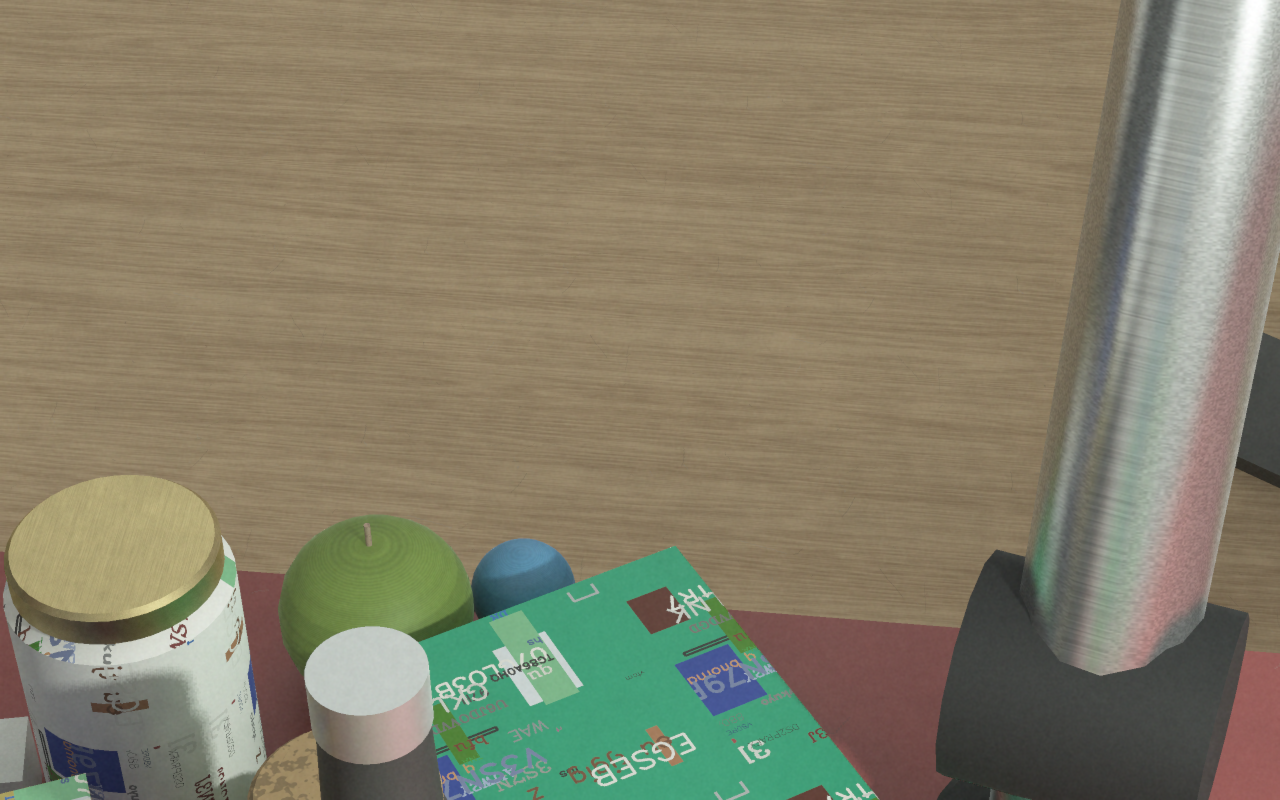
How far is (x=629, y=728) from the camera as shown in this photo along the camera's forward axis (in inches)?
36.54

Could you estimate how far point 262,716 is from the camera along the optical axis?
1.02 meters

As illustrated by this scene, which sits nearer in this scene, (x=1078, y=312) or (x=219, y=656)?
(x=1078, y=312)

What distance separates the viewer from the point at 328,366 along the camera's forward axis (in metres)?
2.48

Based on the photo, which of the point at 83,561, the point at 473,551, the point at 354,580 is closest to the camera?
the point at 83,561

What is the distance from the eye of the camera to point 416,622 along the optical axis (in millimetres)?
978

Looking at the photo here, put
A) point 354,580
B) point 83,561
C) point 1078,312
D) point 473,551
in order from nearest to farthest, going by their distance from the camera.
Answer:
point 1078,312 → point 83,561 → point 354,580 → point 473,551

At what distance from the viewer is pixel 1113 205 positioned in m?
0.78

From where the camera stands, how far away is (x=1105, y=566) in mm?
814

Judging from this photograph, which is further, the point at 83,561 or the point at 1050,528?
the point at 83,561

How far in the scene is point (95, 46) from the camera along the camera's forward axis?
2.94 meters

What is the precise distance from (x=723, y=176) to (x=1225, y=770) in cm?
177.4

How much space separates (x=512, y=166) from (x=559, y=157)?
0.172 feet

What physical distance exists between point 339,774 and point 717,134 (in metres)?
2.19

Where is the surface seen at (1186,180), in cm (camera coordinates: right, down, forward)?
(16.3, -6.5, 75.9)

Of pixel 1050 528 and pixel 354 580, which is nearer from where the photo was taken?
pixel 1050 528

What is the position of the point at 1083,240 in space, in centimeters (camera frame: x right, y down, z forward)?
(13.8, -5.0, 79.5)

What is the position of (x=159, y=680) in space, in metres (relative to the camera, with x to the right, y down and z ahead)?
(-0.169, 0.099, 0.899)

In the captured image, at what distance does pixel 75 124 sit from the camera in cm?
281.2

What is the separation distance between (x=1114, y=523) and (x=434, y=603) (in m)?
0.29

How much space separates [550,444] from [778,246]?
38.1 centimetres

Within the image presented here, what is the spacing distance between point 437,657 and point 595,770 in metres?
0.08

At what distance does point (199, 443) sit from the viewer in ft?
7.84
